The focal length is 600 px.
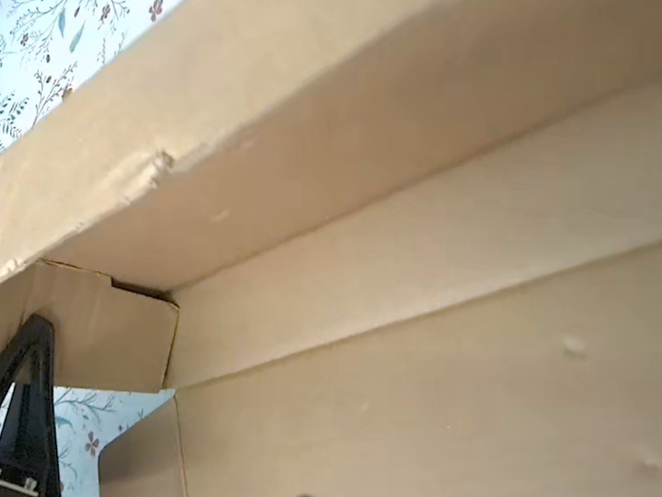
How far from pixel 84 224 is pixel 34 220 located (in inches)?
0.98

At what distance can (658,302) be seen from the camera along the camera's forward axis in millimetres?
224

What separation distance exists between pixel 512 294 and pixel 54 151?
169 mm

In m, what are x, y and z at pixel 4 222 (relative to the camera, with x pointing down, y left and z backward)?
(-0.007, 0.107, -0.179)

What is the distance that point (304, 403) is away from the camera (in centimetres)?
28.6

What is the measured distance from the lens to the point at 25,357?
25.1 cm

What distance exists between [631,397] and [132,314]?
199 mm

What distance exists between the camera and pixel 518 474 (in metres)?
0.235

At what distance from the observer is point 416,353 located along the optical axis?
264 millimetres

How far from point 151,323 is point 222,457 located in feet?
0.231

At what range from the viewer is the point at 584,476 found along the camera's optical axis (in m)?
0.225

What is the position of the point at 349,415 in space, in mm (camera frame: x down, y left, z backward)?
(64, -3, -274)

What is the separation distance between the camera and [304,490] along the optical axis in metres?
0.275

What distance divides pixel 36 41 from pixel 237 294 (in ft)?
1.270

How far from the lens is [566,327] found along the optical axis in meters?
0.236

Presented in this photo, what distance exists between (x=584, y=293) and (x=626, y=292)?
1.1cm

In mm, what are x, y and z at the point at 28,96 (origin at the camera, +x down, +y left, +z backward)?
(-136, 287, -516)

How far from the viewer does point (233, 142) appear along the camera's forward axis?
0.141m
